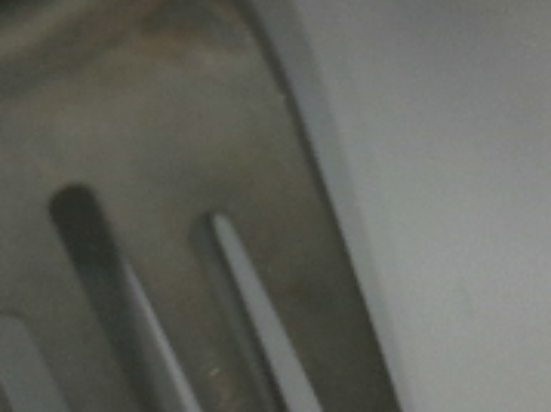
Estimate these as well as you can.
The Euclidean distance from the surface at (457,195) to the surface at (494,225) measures 0.005 m.
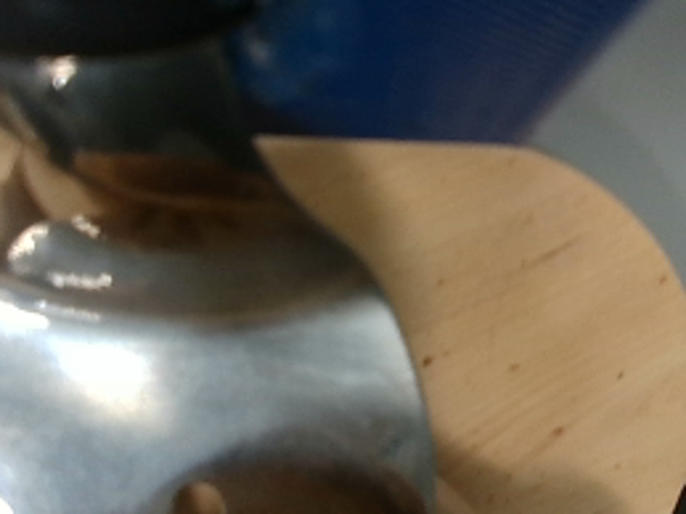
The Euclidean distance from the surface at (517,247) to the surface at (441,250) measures 0.013 m.
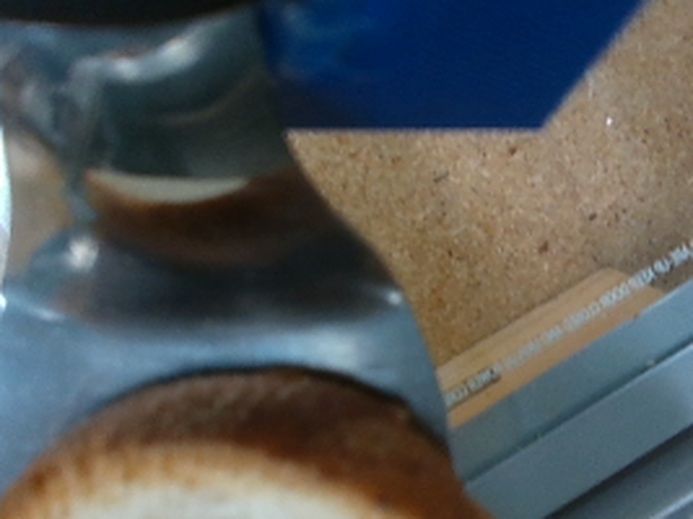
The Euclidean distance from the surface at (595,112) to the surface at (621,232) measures 0.033 m.
